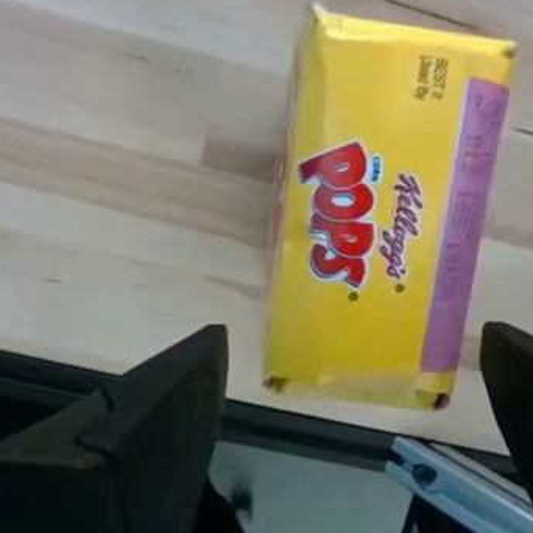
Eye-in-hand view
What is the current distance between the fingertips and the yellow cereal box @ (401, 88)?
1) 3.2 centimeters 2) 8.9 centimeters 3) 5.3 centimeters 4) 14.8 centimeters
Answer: 3)
